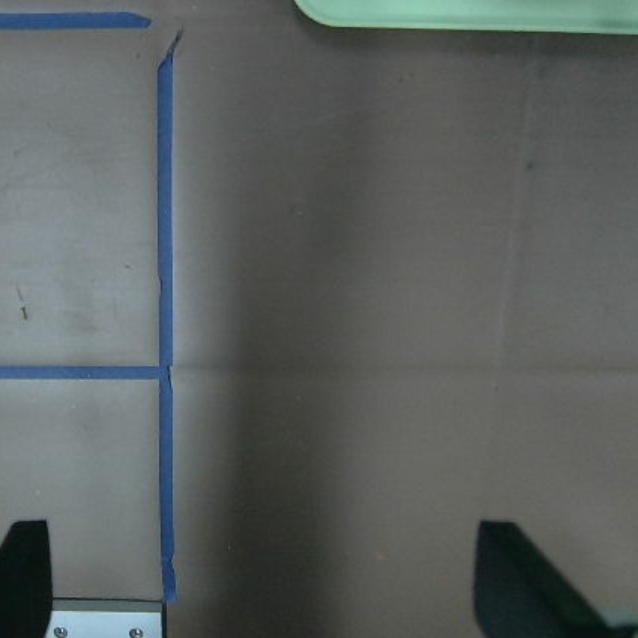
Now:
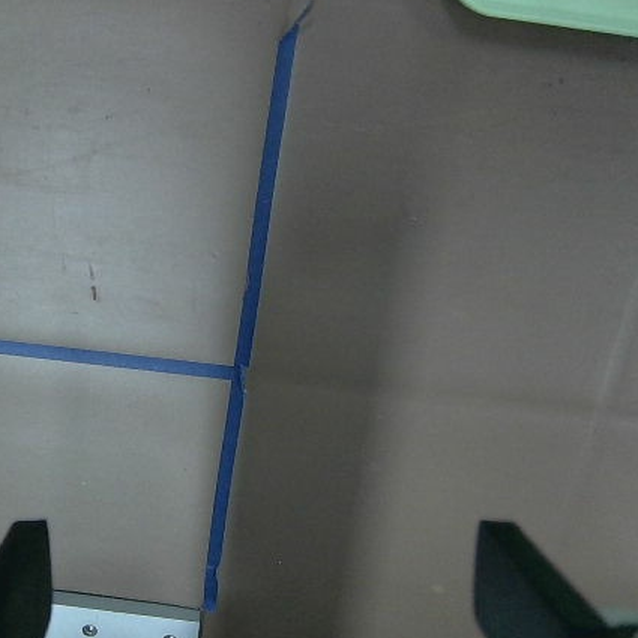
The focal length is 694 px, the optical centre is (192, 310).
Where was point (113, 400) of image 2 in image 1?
[54, 409]
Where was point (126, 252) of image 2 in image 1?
[48, 272]
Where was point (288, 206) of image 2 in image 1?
[187, 214]
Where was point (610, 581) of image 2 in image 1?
[540, 531]
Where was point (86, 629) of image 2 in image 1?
[57, 632]
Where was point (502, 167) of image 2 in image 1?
[371, 157]
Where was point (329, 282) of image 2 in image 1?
[234, 279]
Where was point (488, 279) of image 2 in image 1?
[377, 260]
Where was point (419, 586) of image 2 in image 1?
[362, 555]
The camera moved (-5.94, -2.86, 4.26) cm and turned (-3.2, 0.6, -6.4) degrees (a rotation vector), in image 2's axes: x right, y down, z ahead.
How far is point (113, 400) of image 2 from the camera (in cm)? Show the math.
Same point in image 1: (54, 409)
Lens distortion: small
Corrected for the turn = (54, 409) rotated by (3.2, -0.6, 6.4) degrees = (39, 354)
Parallax in x = 39 - 113 = -74 px
Pixels from centre = 39 - 192 = -153 px
Depth = (focal length * move right - pixels from centre * move ahead) / parallax = (694 * (-5.94) - (-153) * 4.26) / (-74) = (-4122.36 - (-651.78)) / (-74) = -3470.58 / (-74) = 46.9 cm
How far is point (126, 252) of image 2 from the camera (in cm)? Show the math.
Same point in image 1: (48, 272)
Lens distortion: small
Corrected for the turn = (48, 272) rotated by (3.2, -0.6, 6.4) degrees = (47, 217)
Parallax in x = 47 - 126 = -79 px
Pixels from centre = 47 - 192 = -145 px
Depth = (focal length * move right - pixels from centre * move ahead) / parallax = (694 * (-5.94) - (-145) * 4.26) / (-79) = (-4122.36 - (-617.7)) / (-79) = -3504.66 / (-79) = 44.4 cm
